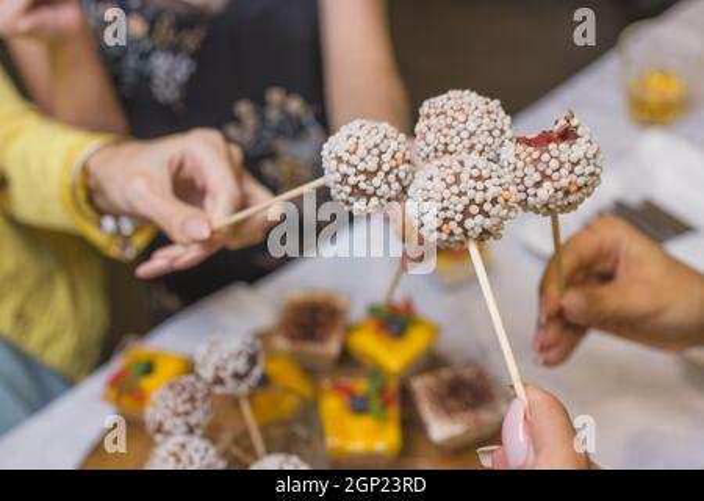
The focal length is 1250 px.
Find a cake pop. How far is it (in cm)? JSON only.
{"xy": [556, 174], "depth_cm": 44.2}
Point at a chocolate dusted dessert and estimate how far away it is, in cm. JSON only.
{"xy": [457, 404], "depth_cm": 64.7}
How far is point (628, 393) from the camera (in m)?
0.646
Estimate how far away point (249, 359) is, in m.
0.593
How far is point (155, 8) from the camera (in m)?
0.731
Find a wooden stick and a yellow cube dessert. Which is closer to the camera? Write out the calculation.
Wooden stick: pixel (496, 321), depth: about 44.4 cm
Yellow cube dessert: pixel (391, 338), depth: about 68.4 cm
Compare the depths: 44.4 < 68.4
Answer: wooden stick
